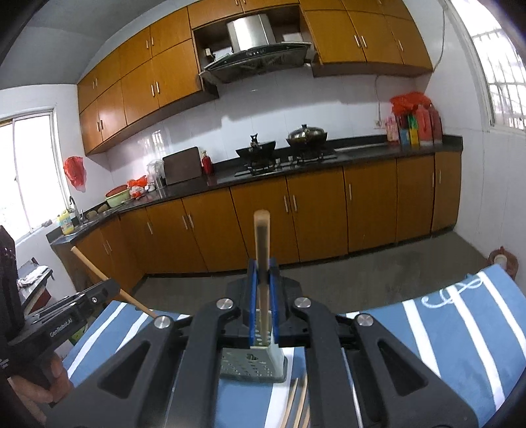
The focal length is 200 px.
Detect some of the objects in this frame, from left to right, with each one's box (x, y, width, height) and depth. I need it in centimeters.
- red plastic bag: [127, 175, 21, 13], 192.5 cm
- range hood: [200, 14, 111, 71], 105.6 cm
- red bottle: [202, 150, 12, 25], 181.0 cm
- black gas stove: [234, 148, 103, 29], 140.8 cm
- black wok: [236, 141, 40, 21], 143.3 cm
- silver pot with lid: [287, 124, 40, 23], 134.9 cm
- red plastic bag: [390, 92, 42, 24], 125.4 cm

